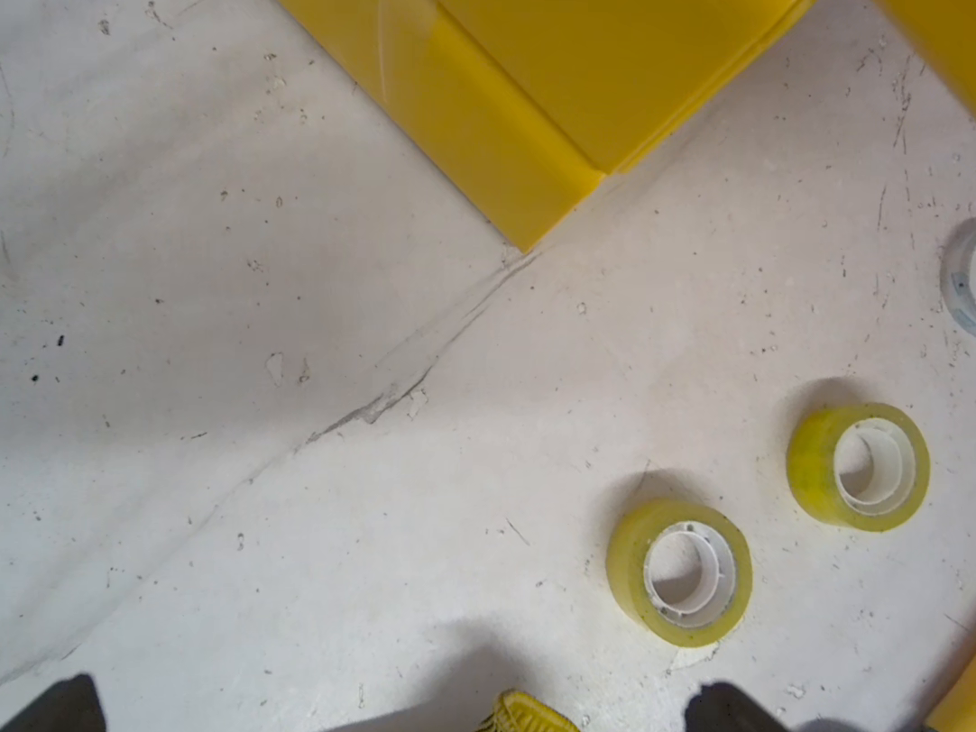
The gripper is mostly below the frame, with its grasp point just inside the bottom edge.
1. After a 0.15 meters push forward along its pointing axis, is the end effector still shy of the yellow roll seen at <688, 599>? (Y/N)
N
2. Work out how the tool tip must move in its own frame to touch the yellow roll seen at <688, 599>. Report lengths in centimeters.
11.0 centimeters right / 9.0 centimeters down / 10.9 centimeters forward
